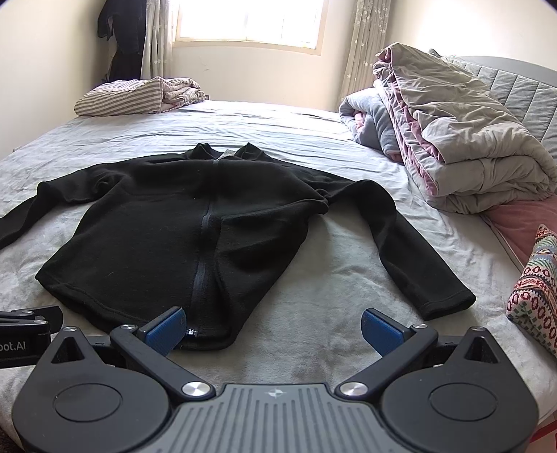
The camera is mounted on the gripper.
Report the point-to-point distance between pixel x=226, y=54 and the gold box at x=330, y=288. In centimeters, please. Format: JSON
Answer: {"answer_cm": null}
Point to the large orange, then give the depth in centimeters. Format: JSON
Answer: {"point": null, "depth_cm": null}
